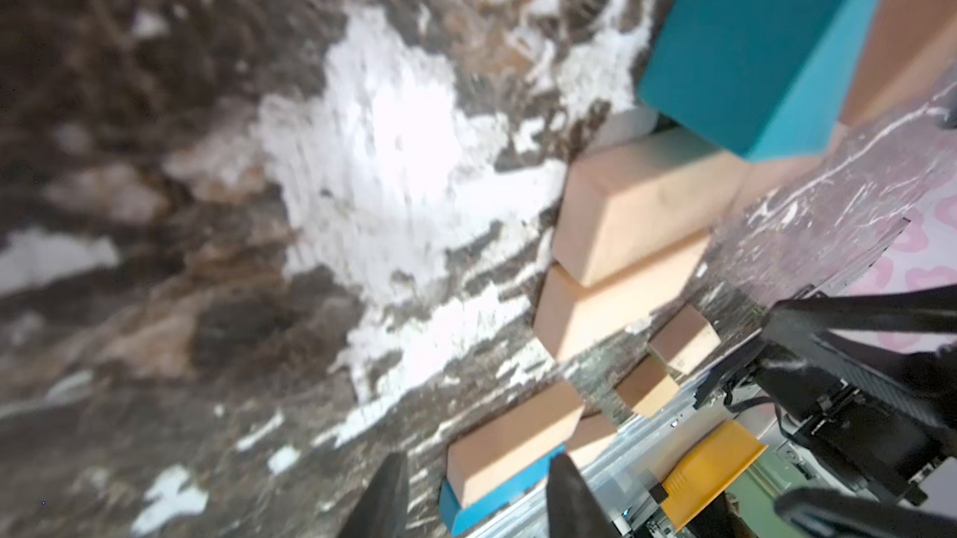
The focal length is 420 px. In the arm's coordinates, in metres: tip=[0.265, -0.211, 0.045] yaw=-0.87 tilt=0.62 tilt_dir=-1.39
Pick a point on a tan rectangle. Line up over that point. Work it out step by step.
Tan rectangle: at (507, 445)
Spot straight below the gripper: (415, 361)
Gap right in the image: about 0.026 m
Gap up in the image: about -0.065 m
Image right, in the arm's axes = (cos(yaw), sin(yaw)) = (cos(-0.87), sin(-0.87)) = (0.645, -0.764)
Image up, in the arm's axes = (-sin(yaw), cos(yaw)) = (0.764, 0.645)
Move = gap right * image right + gap up * image up = 0.026 * (0.645, -0.764) + (-0.065) * (0.764, 0.645) = (-0.033, -0.062) m
Goal = tip + move = (0.265, -0.211) + (-0.033, -0.062) = (0.232, -0.273) m
Distance to move = sqrt((-0.033)^2 + (-0.062)^2) = 0.070 m
Lined up to begin with (within 0.02 m)? 0.070 >= 0.02, so no
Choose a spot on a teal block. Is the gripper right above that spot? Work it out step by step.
Teal block: at (757, 48)
Spot straight below the gripper: (415, 361)
Gap right in the image: about 0.065 m
Gap up in the image: about 0.073 m
Image right, in the arm's axes = (cos(yaw), sin(yaw)) = (cos(-0.87), sin(-0.87)) = (0.645, -0.764)
Image up, in the arm's axes = (-sin(yaw), cos(yaw)) = (0.764, 0.645)
Move = gap right * image right + gap up * image up = 0.065 * (0.645, -0.764) + 0.073 * (0.764, 0.645) = (0.098, -0.003) m
Goal = tip + move = (0.265, -0.211) + (0.098, -0.003) = (0.363, -0.214) m
Distance to move = sqrt(0.098^2 + (-0.003)^2) = 0.098 m
Lined up (within 0.02 m)? 0.098 >= 0.02, so no
